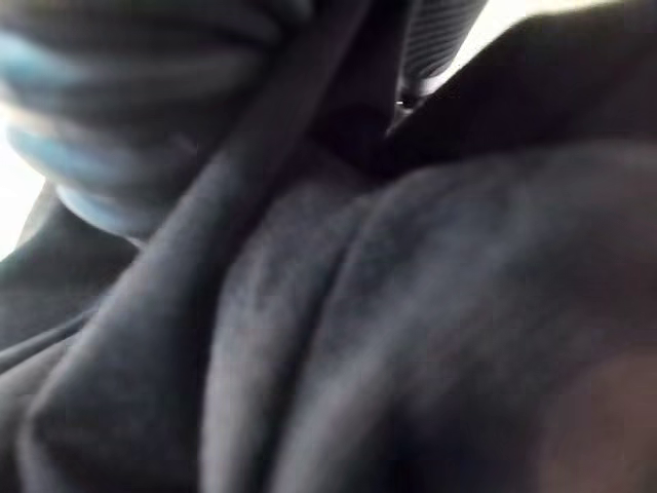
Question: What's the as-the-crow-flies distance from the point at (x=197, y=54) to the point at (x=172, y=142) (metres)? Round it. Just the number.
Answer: 0.02

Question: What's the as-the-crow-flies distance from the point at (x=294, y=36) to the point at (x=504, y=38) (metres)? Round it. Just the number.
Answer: 0.04

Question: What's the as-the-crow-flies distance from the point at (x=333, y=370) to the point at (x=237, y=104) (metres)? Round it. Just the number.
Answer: 0.06

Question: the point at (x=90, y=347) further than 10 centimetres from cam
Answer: no

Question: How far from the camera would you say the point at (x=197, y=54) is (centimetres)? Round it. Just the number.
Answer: 7

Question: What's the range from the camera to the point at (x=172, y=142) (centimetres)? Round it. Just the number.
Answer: 7

